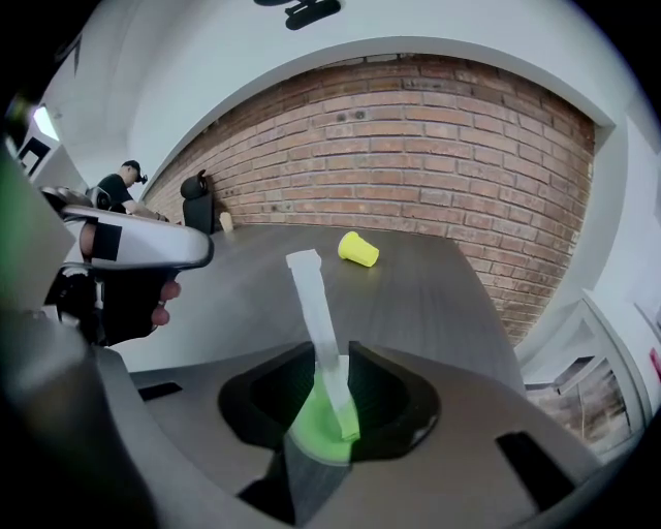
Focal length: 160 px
Operator: How much farther into the scene does the brick wall at (433, 155) lie than the straw at (313, 310)?
Robot: Roughly 29.5 centimeters.
Operator: How much farther into the scene does pixel (376, 176) lie than pixel (437, 299)?
Robot: Roughly 25.2 centimeters.
Operator: How much farther into the scene does pixel (413, 162) lie than pixel (240, 310)?
Robot: Roughly 17.3 centimeters.
